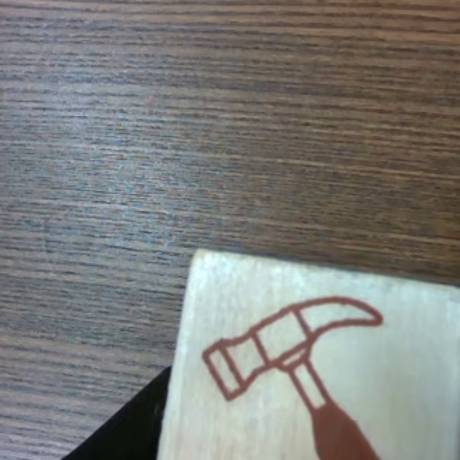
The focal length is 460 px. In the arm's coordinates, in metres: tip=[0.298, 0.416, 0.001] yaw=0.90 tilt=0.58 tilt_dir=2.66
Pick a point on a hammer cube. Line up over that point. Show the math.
Hammer cube: pixel (320, 385)
Spot straight below the gripper: (281, 389)
Gap right in the picture ≈ 0.009 m
Gap up in the picture ≈ 0.007 m
Picture right, in the arm's axes = (cos(yaw), sin(yaw)) = (cos(0.90), sin(0.90)) = (0.622, 0.783)
Picture up, in the arm's axes = (-sin(yaw), cos(yaw)) = (-0.783, 0.622)
Move = gap right · picture right + gap up · picture up = 0.009 · (0.622, 0.783) + 0.007 · (-0.783, 0.622) = (0.000, 0.011) m
New position = tip + move = (0.298, 0.416) + (0.000, 0.011) = (0.298, 0.427) m
Distance to move = √(0.000² + 0.011²) = 0.011 m
Lined up to begin with (within 0.02 m)? 0.011 < 0.02, so yes
